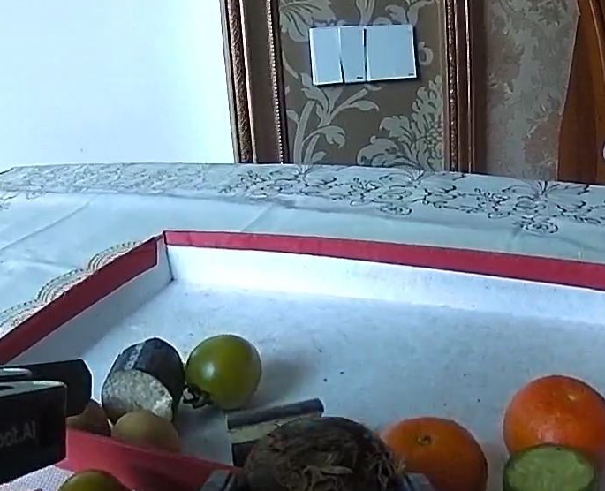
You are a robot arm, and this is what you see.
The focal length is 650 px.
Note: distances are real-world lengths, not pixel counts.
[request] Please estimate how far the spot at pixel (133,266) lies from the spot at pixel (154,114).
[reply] Roughly 0.635 meters.
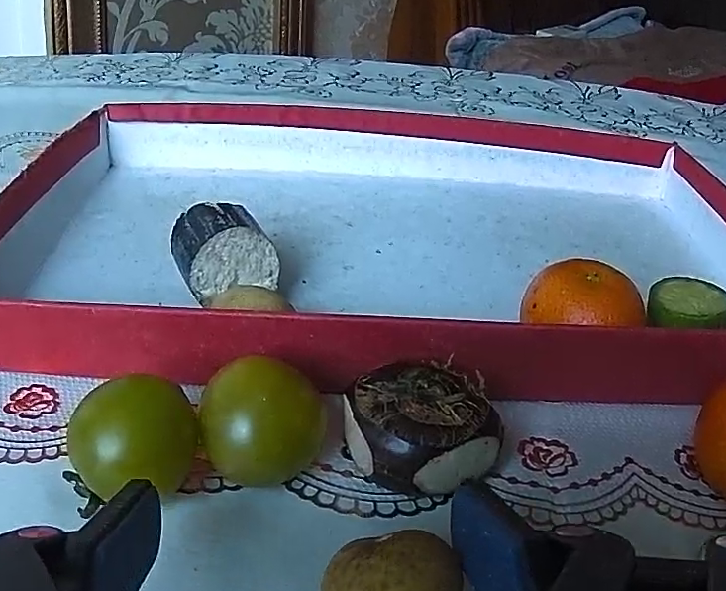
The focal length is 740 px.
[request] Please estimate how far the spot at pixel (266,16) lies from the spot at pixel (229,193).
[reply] Roughly 0.787 meters.
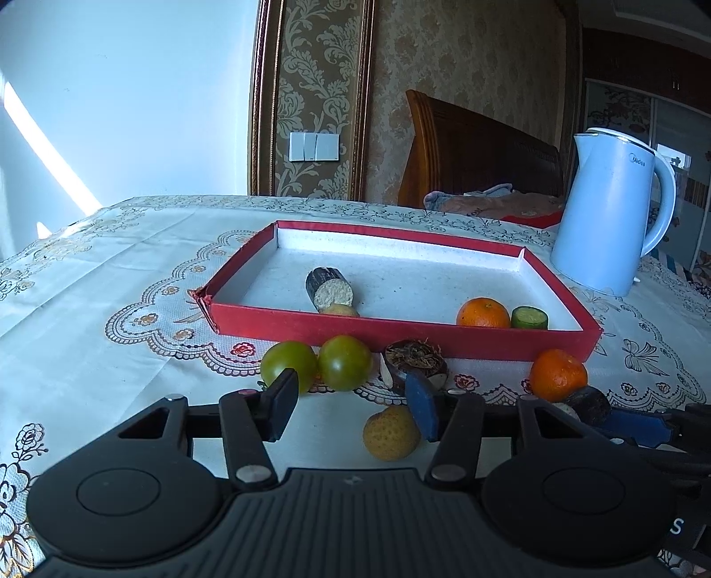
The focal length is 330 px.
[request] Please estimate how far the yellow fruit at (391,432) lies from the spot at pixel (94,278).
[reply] Roughly 0.359 meters.
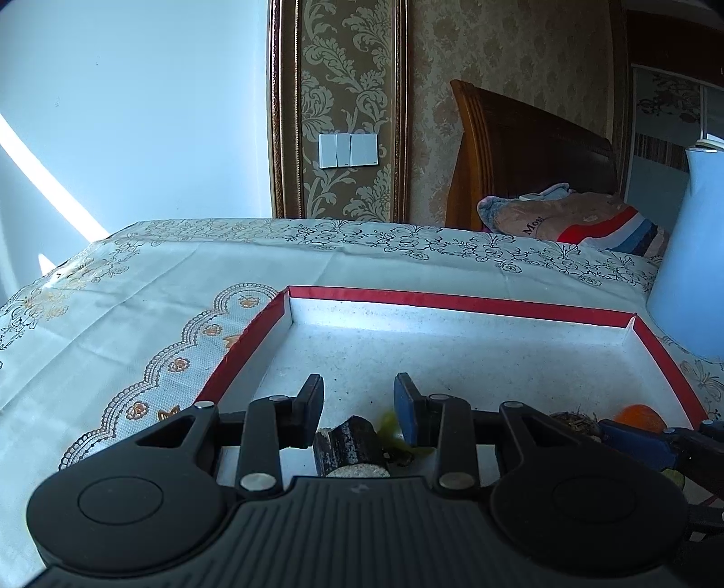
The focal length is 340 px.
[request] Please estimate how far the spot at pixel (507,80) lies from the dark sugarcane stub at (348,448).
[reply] Roughly 1.486 meters.
